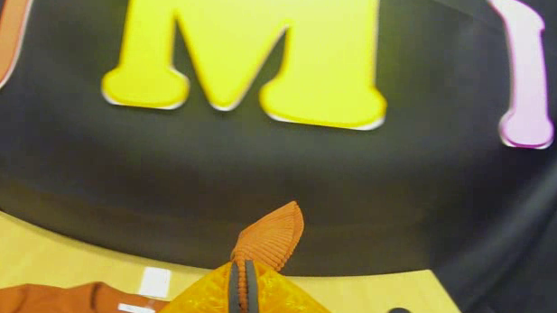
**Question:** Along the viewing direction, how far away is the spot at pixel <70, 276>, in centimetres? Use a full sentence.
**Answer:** Seen from the camera, the spot at pixel <70, 276> lies at a depth of 39.3 cm.

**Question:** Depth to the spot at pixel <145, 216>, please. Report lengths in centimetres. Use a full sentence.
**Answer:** In this image, the depth of the spot at pixel <145, 216> is roughly 41.5 cm.

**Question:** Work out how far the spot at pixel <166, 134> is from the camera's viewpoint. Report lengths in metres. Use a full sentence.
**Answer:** The range from the camera to the spot at pixel <166, 134> is 0.346 m.

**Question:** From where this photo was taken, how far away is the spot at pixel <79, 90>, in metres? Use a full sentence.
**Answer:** The distance between the lens and the spot at pixel <79, 90> is 0.314 m.

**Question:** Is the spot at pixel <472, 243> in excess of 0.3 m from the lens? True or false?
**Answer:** true

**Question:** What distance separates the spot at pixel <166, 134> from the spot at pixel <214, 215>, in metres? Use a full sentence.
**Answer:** The spot at pixel <166, 134> and the spot at pixel <214, 215> sit about 0.154 m from each other.

